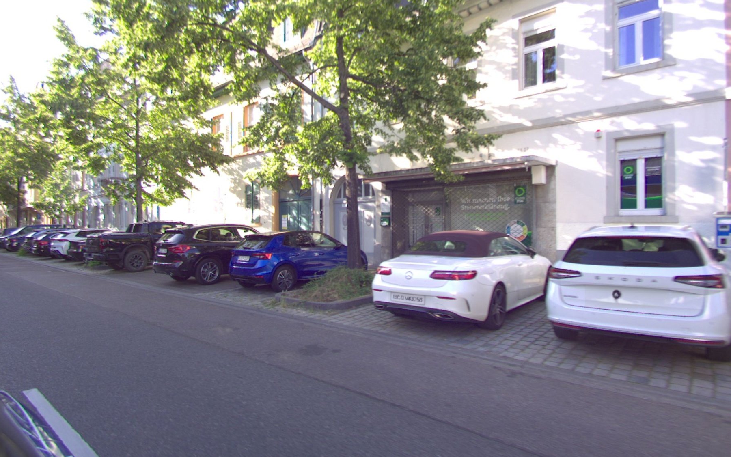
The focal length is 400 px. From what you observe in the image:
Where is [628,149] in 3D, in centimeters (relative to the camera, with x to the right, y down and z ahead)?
(656, -191, 1029)

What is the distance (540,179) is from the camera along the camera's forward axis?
11.0m

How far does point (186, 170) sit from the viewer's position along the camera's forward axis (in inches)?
730

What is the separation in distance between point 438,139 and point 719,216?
6.28 m

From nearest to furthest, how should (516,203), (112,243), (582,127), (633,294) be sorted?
(633,294)
(582,127)
(516,203)
(112,243)

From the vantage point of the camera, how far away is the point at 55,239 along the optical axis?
19221 millimetres

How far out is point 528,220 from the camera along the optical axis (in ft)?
38.9

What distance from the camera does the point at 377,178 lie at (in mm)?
13672

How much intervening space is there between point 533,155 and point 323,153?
232 inches

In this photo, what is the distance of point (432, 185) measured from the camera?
44.4ft

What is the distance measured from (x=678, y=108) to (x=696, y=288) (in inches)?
299

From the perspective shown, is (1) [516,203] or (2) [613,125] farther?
(1) [516,203]

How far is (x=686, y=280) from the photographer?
400 centimetres

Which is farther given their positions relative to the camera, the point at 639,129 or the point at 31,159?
the point at 31,159

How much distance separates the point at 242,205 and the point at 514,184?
13628 mm

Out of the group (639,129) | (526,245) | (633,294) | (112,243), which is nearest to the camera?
(633,294)

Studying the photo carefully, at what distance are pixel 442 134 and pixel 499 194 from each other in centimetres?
495

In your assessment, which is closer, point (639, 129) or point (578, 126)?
point (639, 129)

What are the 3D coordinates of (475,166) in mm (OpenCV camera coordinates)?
(2978, -1638, 11068)

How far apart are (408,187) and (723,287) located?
34.7 ft

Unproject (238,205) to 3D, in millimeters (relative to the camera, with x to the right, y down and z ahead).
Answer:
(-6705, -1140, 21019)

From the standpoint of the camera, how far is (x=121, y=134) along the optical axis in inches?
776

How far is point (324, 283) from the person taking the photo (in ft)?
30.0
